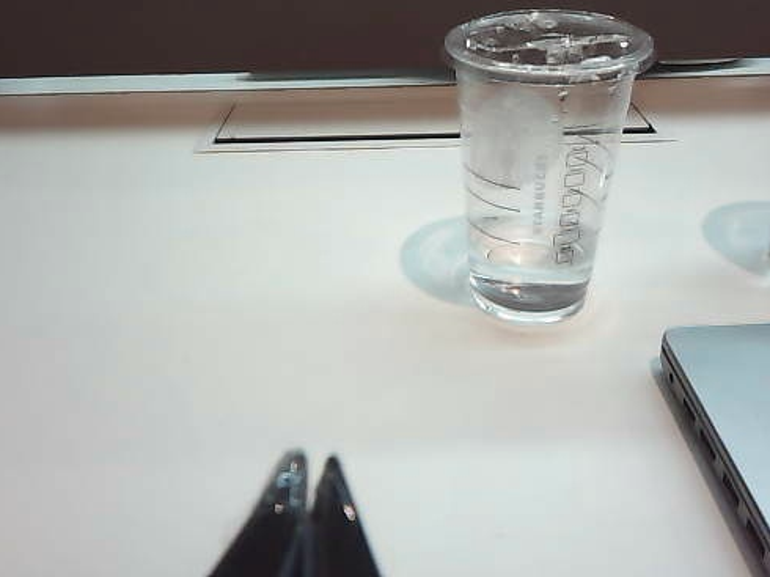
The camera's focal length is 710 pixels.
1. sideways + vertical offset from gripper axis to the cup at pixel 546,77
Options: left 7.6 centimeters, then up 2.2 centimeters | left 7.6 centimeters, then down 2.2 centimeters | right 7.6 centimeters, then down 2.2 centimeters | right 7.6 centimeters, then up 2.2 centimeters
right 7.6 centimeters, then down 2.2 centimeters
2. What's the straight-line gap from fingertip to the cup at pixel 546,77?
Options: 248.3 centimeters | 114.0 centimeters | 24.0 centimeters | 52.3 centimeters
24.0 centimeters
